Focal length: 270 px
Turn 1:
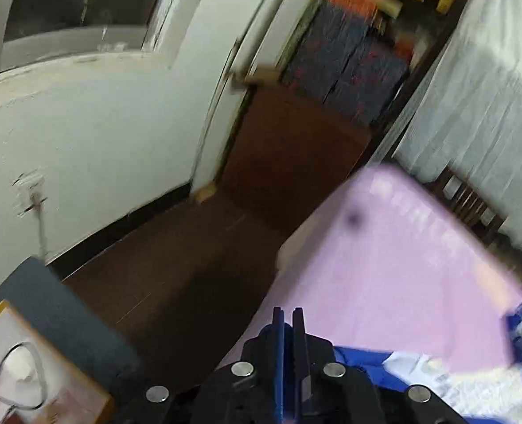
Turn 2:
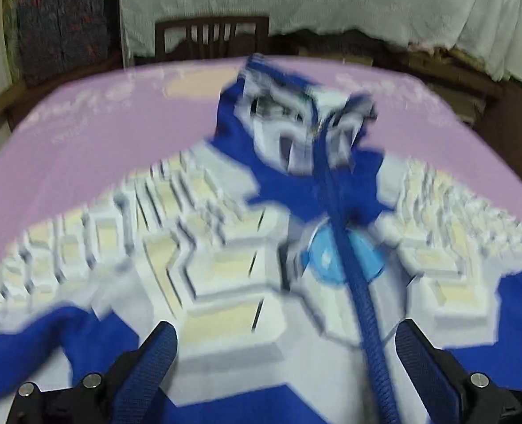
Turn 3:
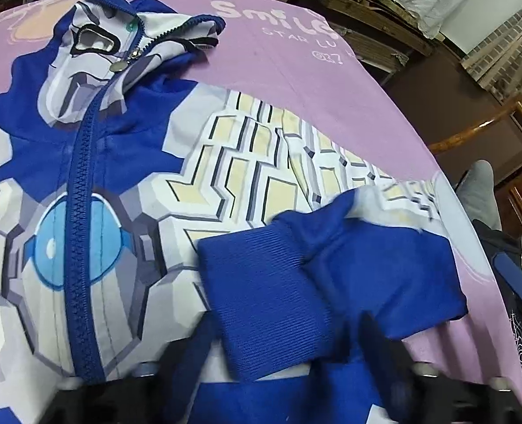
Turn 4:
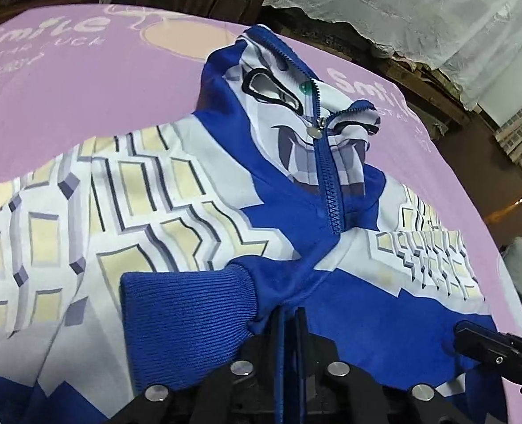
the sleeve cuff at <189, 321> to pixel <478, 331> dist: 19 centimeters
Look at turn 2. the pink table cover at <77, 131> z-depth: 32 centimeters
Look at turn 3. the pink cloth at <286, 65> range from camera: 30 centimeters
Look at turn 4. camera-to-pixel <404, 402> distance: 5 centimeters
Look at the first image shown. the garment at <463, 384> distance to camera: 20 centimeters
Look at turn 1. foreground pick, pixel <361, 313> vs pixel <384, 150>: pixel <361, 313>
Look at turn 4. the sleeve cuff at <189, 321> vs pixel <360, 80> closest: the sleeve cuff at <189, 321>
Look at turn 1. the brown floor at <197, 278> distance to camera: 114 centimeters
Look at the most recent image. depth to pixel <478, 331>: 14 centimeters
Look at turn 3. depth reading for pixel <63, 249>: 11 centimeters
